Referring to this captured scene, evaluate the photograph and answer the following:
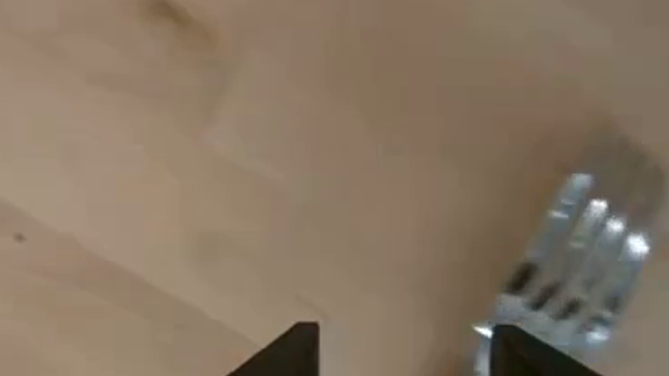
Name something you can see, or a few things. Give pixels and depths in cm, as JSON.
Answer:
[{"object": "fork", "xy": [576, 267], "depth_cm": 15.9}]

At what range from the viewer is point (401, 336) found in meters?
0.177

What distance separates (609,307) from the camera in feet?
0.529

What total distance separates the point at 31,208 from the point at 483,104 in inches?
5.27

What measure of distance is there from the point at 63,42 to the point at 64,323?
88 millimetres

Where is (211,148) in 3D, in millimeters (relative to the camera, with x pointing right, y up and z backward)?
(-34, 11, -166)

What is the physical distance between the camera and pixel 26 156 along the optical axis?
173mm

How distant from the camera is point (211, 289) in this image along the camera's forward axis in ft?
0.590

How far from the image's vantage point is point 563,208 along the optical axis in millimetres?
159

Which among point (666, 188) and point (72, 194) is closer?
point (666, 188)

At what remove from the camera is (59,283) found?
0.185m

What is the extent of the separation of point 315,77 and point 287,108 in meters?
0.011

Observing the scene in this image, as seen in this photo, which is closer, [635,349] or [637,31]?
[637,31]

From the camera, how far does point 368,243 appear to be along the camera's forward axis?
17.0cm

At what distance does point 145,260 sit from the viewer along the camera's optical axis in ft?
0.588

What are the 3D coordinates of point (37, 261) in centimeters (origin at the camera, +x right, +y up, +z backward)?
(-9.2, -2.3, -18.4)
